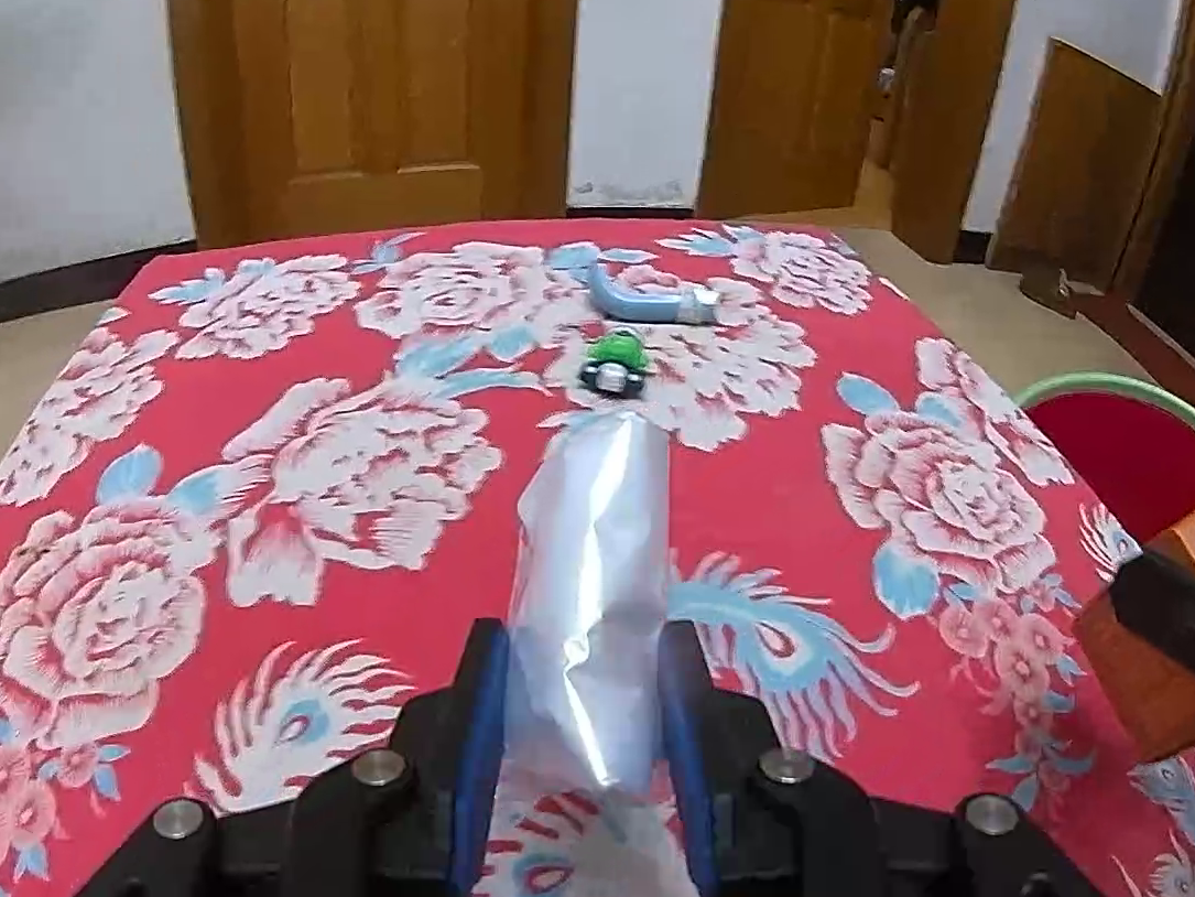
Input: Estimate the width of the silver wrapper: is it above 6 cm?
Output: No.
Input: If the small green toy stays put, does the silver wrapper need a nudge closer to the camera or farther from the camera to meet it?
Output: Farther.
Input: For the silver wrapper to reach the small green toy, which vertical direction in the image does it need to move?
Output: Up.
